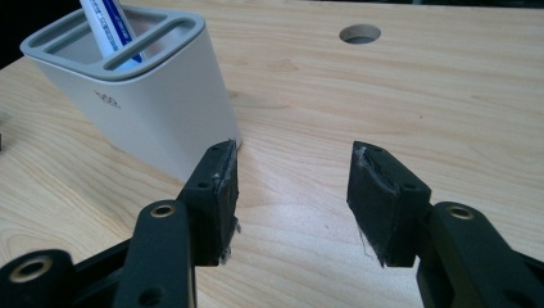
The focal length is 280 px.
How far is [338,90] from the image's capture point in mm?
284

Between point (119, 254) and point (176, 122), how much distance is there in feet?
0.412

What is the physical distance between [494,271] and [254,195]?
0.583 ft

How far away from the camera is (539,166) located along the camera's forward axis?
19.4cm

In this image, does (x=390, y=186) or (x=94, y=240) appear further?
(x=94, y=240)

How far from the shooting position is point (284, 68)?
32.6 centimetres

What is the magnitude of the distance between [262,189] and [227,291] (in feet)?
0.256

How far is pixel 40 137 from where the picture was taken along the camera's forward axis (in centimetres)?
32.4

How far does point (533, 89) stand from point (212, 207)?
0.302 meters

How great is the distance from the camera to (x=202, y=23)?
174 millimetres

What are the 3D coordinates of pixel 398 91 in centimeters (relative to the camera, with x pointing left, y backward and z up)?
(-12.3, -26.7, 6.1)

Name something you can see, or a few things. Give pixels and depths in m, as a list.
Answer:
- holder (137, 93): 0.156 m

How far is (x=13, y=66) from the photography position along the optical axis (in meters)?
0.470

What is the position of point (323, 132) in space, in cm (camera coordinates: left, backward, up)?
(-4.8, -25.0, 2.0)

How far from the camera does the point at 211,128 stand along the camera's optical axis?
208 mm

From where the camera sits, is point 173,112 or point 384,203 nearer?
point 384,203

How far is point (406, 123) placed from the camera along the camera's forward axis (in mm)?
240

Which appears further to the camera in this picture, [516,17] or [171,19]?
[516,17]
